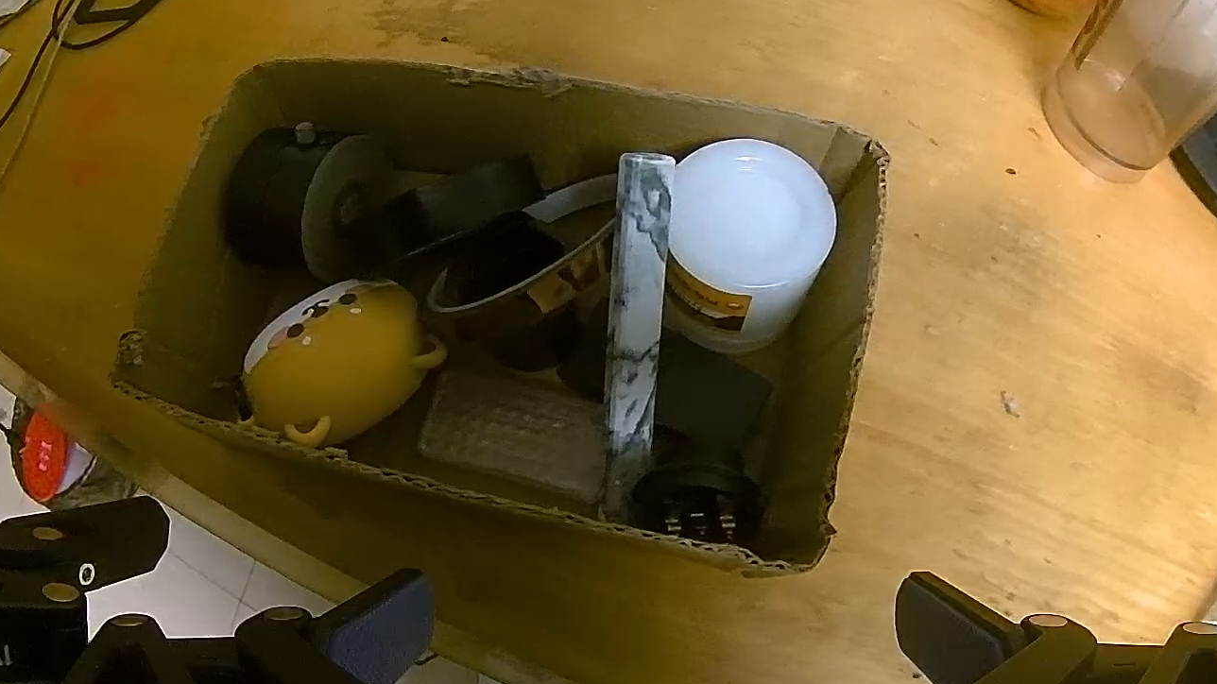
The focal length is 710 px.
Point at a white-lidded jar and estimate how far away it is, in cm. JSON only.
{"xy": [752, 212], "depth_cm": 21.0}
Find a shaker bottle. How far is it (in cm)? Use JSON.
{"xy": [1136, 88], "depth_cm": 24.5}
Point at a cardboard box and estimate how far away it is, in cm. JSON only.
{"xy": [442, 118], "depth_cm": 23.7}
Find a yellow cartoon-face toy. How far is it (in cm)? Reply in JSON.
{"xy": [333, 366], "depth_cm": 20.7}
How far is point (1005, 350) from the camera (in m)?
0.274
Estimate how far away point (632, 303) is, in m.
0.206
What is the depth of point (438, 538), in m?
0.247
